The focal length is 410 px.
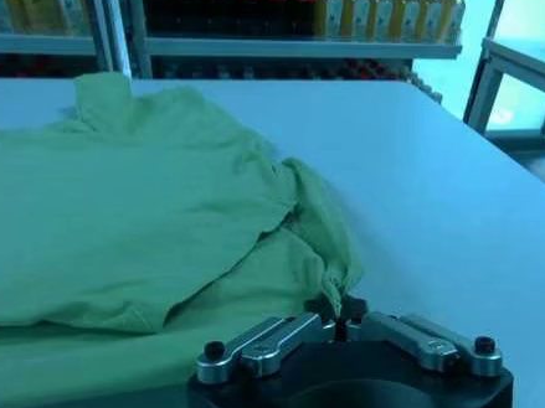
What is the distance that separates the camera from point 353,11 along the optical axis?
0.907 m

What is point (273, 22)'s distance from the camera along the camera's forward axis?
94.8 cm

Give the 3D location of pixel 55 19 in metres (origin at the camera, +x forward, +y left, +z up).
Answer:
(0.861, 0.413, 0.355)

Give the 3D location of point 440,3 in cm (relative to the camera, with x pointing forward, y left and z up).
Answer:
(90.2, -38.0, 45.6)

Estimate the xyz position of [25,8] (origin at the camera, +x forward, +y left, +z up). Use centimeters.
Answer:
(84.2, 45.4, 36.4)

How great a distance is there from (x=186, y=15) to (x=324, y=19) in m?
0.300

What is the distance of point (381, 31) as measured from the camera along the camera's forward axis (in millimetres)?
939

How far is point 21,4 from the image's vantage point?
846mm

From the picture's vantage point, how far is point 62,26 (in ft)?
2.849

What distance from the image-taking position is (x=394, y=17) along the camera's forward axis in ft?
3.014

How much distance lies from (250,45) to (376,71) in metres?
0.336

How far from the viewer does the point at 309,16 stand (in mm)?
952

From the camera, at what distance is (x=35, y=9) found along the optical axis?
83.8 cm

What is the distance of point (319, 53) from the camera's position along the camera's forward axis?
0.920m
